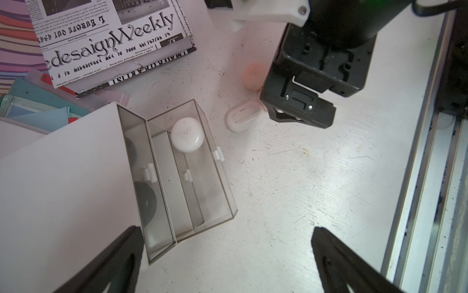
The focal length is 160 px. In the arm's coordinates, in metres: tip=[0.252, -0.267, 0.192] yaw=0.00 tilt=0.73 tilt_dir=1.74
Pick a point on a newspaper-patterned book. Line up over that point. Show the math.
Newspaper-patterned book: at (112, 43)
Where the gripper would land: (251, 205)
Offset right in the picture ~ -0.237 m
Offset up in the picture ~ 0.263 m
Picture right, in the arm's axes = (cos(yaw), sin(yaw)) = (cos(0.00), sin(0.00)) = (1.000, 0.000)
Picture up, in the arm's axes = (-sin(yaw), cos(yaw)) = (0.000, 1.000)
Move = offset right * picture right + offset up * picture up = -0.237 * (1.000, 0.000) + 0.263 * (0.000, 1.000) = (-0.237, 0.263) m
Target = tip + move = (0.252, -0.267) + (-0.237, 0.263) = (0.015, -0.004) m
Length of the move = sqrt((-0.237)**2 + 0.263**2) = 0.354 m
Lined up before moving (within 0.02 m)? 0.354 >= 0.02, so no
